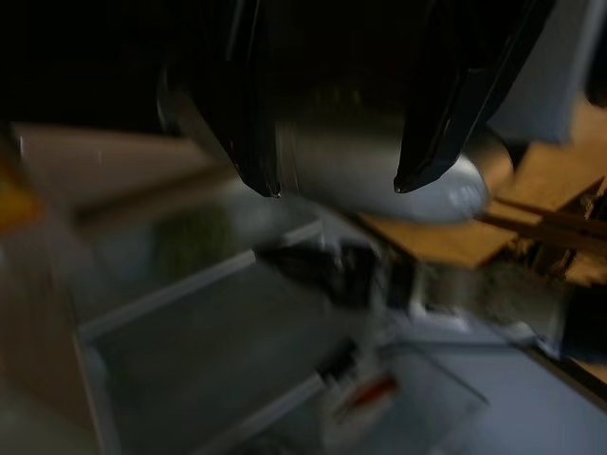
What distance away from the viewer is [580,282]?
312 mm

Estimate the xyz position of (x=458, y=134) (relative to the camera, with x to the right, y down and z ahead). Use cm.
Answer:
(3.2, -2.1, 7.7)

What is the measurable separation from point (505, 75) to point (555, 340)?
316 millimetres

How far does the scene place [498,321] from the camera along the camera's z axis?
329 mm

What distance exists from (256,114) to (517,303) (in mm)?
324

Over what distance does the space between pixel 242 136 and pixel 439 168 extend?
0.153 feet

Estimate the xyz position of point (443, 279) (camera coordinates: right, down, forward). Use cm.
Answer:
(13.3, 4.3, 35.8)

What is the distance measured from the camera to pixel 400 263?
37.9 cm

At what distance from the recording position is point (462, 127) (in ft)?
0.25

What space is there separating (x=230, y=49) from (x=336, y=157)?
20.1cm

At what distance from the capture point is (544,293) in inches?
12.30

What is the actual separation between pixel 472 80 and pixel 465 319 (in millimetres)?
321

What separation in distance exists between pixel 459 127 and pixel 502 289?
0.30 m

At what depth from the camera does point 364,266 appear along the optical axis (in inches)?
15.23

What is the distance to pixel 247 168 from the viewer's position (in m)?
0.09

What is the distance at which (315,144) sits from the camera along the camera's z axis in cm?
26.4

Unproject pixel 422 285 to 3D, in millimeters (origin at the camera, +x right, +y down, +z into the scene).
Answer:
(116, 50, 366)

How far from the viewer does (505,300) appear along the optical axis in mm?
326
